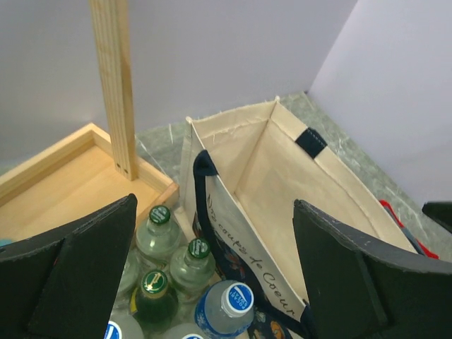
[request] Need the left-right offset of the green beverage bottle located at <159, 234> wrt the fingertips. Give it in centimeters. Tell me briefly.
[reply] 8.4 cm left, approximately.
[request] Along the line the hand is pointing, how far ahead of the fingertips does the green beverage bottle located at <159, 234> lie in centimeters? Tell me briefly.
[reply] About 8.9 cm along the axis.
